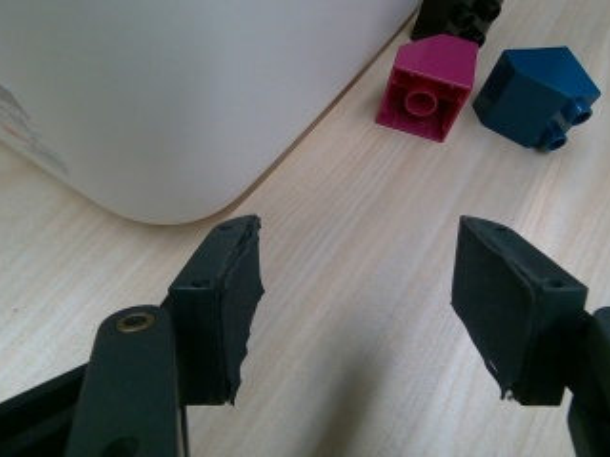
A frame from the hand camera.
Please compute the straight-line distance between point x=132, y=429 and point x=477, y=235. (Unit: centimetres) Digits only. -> 6.5
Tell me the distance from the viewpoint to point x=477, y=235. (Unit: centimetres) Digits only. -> 7.9
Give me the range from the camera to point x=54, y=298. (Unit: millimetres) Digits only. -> 136
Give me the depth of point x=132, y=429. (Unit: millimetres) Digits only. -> 44
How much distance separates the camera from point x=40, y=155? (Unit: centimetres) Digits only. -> 12.4
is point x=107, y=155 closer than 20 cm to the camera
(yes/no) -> Yes
